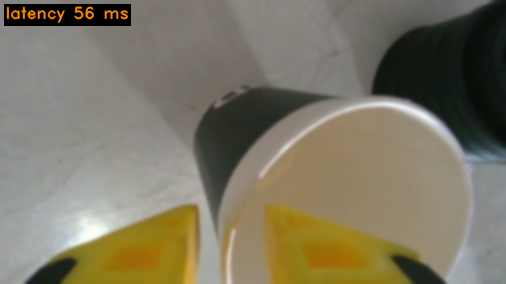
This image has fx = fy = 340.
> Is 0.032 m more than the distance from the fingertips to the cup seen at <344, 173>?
No.
